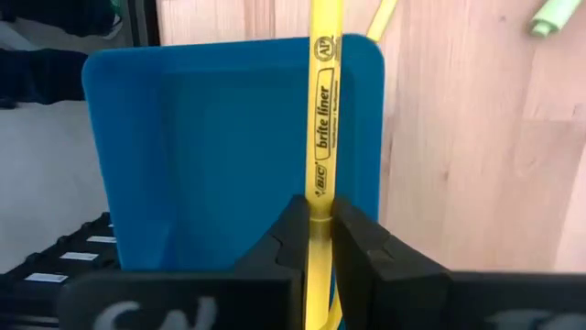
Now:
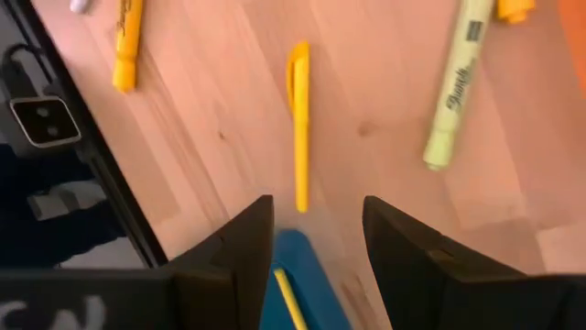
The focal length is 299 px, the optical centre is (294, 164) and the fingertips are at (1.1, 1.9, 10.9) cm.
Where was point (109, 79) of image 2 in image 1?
out of view
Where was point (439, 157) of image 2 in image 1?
[556, 14]
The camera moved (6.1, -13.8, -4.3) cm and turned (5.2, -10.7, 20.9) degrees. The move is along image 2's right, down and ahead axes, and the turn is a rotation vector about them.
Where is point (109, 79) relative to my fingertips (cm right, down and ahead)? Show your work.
In image 1: out of view, so can't triangulate
Estimated depth ~ 27.8 cm
Right of the camera ~ -17.4 cm
Down from the camera ~ -8.0 cm
From the fingertips = (right, down, depth) - fingertips = (-17.4, -8.0, 27.8) - (1.1, 1.9, 10.9) = (-18.5, -9.9, 16.9) cm
Between the fingers? no
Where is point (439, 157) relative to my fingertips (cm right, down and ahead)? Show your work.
In image 1: (556, 14)
Lens distortion: small
With the camera's turn undone = (556, 14) rotated by (-5.2, 10.7, -20.9) degrees = (571, -80)
Parallax in y = -80 - 157 = -237 px
Pixels from centre = -80 - 164 = -244 px
Depth = (focal length * move down - pixels from centre * move ahead) / parallax = (299 * (-13.8) - (-244) * (-4.3)) / (-237) = (-4126.2 - 1049.2) / (-237) = -5175.4 / (-237) = 21.8 cm
Right of the camera = (x - centre x) * depth / focal length = (439 - 294) * 21.8 / 299 = 10.6 cm
Down from the camera = (y - centre y) * depth / focal length = (157 - 164) * 21.8 / 299 = -0.5 cm
From the fingertips = (right, down, depth) - fingertips = (10.6, -0.5, 21.8) - (1.1, 1.9, 10.9) = (9.5, -2.4, 10.9) cm
Between the fingers? no
